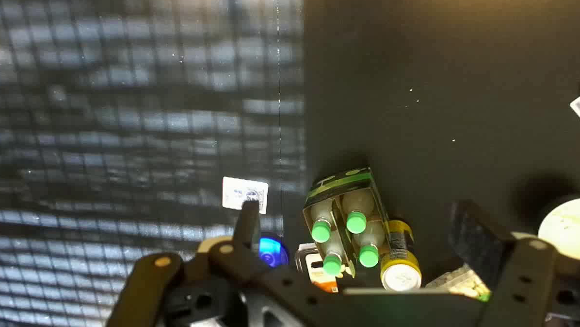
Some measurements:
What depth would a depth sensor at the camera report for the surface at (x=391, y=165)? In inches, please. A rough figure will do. 23
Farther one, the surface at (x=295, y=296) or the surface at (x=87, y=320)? surface at (x=87, y=320)
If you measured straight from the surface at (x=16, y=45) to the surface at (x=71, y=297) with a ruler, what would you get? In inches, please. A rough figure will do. 22
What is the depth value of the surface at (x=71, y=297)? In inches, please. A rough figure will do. 32
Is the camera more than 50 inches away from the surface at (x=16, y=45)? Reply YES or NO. NO
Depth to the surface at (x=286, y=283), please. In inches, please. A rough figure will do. 4
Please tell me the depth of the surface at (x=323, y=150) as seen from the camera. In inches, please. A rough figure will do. 23
